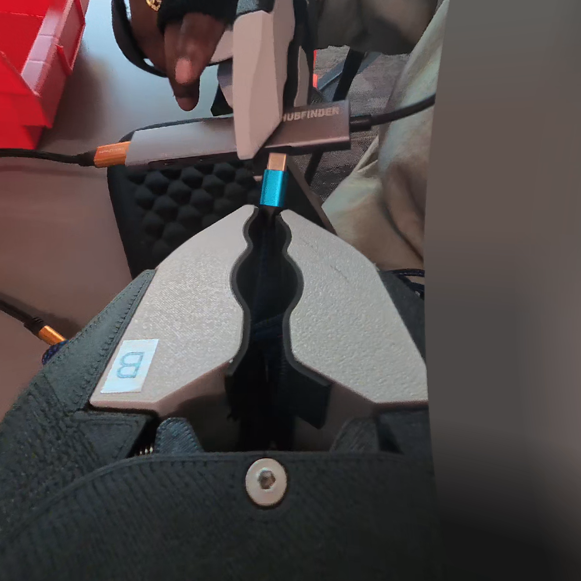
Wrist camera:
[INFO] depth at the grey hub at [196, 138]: 14.9 centimetres
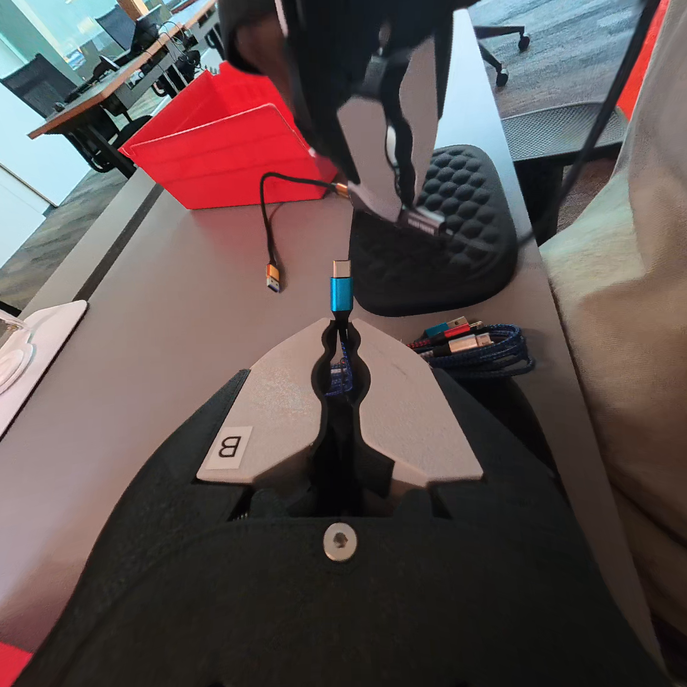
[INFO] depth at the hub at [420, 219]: 20.2 centimetres
